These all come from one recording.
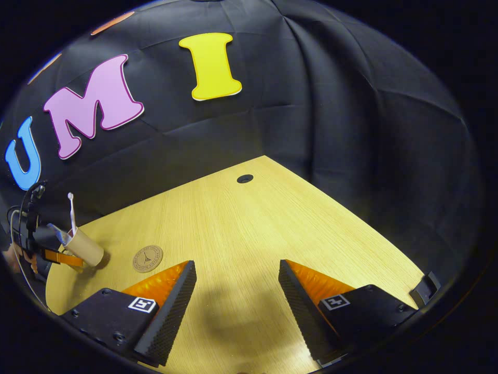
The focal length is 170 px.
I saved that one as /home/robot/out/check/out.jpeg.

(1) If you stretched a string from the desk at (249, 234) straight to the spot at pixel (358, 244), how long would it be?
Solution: Approximately 0.203 m.
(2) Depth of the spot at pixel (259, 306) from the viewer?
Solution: I'd estimate 0.172 m.
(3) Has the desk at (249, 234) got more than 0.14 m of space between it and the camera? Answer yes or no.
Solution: yes
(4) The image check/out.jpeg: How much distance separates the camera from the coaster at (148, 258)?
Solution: Somewhere near 0.278 m.
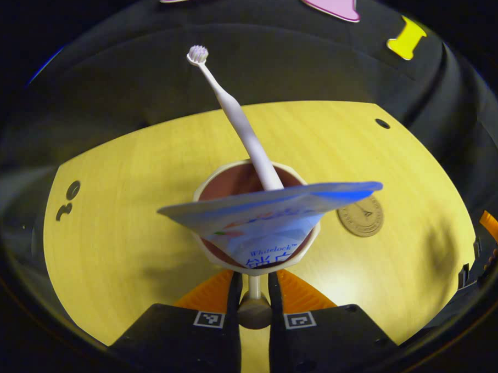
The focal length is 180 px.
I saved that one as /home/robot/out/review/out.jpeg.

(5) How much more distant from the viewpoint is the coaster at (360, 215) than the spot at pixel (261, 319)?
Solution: by 0.159 m
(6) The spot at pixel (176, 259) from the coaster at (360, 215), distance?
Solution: I get 0.270 m.
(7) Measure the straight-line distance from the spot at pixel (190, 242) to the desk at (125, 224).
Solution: That's roughly 0.112 m.
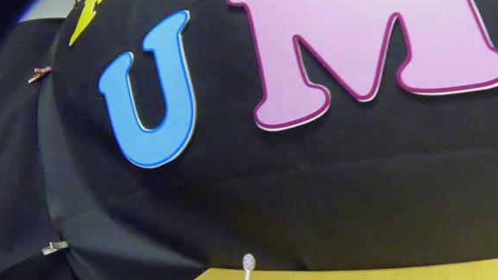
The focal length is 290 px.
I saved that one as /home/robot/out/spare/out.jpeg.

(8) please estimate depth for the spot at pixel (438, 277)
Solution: Approximately 0.303 m.
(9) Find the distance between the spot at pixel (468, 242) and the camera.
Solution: Maybe 0.297 m.
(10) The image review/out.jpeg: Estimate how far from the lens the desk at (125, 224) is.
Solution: Approximately 0.213 m.
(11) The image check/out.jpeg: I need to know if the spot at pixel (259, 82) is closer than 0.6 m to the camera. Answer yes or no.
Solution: yes
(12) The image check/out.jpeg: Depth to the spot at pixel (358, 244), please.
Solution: It's roughly 0.218 m from the lens.
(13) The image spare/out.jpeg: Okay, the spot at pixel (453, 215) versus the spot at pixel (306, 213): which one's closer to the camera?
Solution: Closer: the spot at pixel (453, 215)
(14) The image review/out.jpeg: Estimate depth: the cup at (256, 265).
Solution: Looks like 0.080 m.
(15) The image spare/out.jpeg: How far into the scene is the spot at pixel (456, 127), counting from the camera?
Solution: That's 0.279 m.
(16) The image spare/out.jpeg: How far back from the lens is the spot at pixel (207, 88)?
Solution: It's 0.474 m away.
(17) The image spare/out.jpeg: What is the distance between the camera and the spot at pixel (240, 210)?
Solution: The depth is 0.522 m.
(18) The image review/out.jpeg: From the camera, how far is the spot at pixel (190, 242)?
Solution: Around 0.207 m.
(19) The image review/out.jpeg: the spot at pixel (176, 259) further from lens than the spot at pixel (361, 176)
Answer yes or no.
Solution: no
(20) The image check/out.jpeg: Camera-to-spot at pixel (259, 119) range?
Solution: Estimated at 0.521 m.
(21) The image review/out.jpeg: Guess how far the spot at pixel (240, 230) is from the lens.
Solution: I'd say 0.060 m.
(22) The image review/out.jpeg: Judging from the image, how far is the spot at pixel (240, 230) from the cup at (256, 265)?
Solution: Somewhere around 0.034 m.
